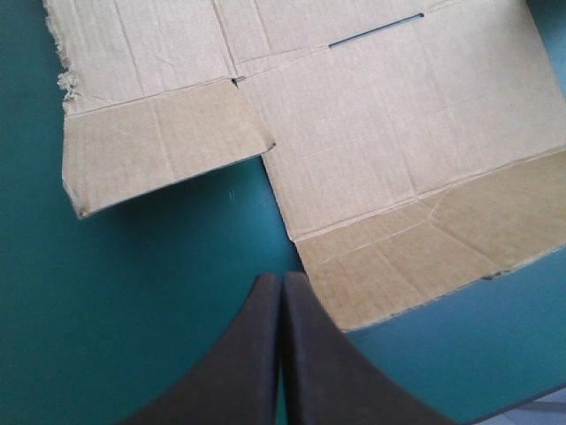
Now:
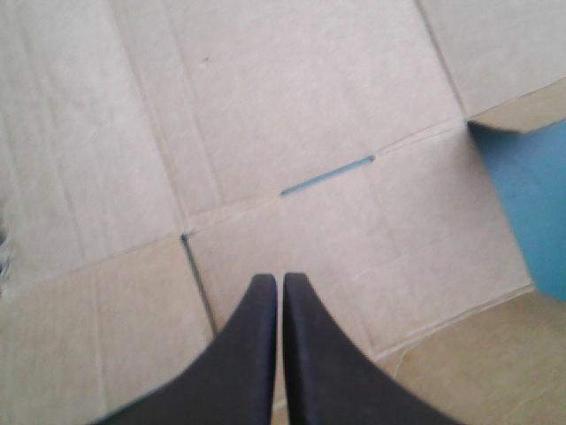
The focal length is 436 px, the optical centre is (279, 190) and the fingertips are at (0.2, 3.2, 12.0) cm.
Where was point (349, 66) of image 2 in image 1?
out of view
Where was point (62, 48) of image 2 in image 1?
out of view
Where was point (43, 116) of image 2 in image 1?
out of view
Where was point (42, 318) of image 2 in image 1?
[108, 126]
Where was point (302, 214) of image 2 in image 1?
[350, 65]
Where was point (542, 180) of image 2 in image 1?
out of view
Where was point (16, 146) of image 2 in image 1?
out of view
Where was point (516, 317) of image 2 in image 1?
[561, 164]
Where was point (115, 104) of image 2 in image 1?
out of view
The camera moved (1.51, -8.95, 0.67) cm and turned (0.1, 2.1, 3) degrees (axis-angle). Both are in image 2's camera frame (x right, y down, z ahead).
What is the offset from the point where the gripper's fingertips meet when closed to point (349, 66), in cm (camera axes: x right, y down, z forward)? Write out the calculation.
Match in image 1: out of view, so can't triangulate
Estimated depth ≈ 26.5 cm
Right of the camera = (x - centre x) · depth / focal length = (349 - 279) · 26.5 / 436 = 4.3 cm
Down from the camera = (y - centre y) · depth / focal length = (66 - 190) · 26.5 / 436 = -7.5 cm
Offset = (right, down, depth) - fingertips = (4.3, -7.5, 26.5) - (0.2, 3.2, 12.0) = (4.1, -10.7, 14.5) cm
Between the fingers? no
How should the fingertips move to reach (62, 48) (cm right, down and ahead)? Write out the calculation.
Match in image 1: out of view, so can't triangulate
Estimated depth ≈ 26.4 cm
Right of the camera ≈ -13.0 cm
Down from the camera ≈ -8.5 cm
Offset = (right, down, depth) - fingertips = (-13.0, -8.5, 26.4) - (0.2, 3.2, 12.0) = (-13.2, -11.7, 14.4) cm
Between the fingers? no
